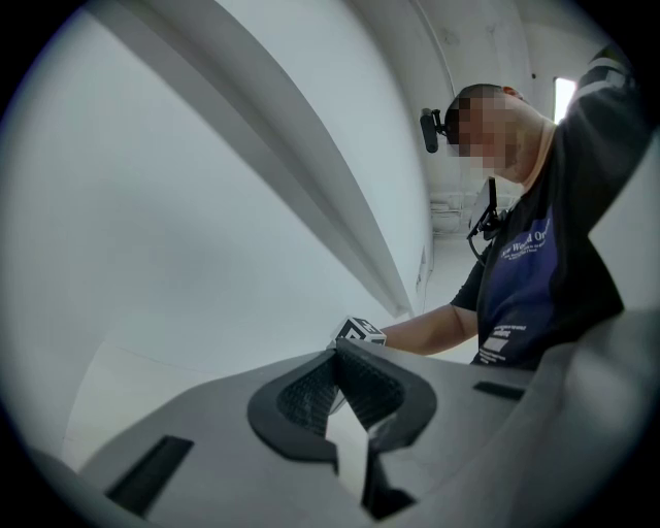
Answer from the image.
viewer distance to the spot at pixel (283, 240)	20 inches.
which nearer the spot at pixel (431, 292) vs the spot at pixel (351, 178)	The spot at pixel (351, 178).
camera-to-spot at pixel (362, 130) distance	19 inches.
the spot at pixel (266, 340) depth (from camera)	19 inches.
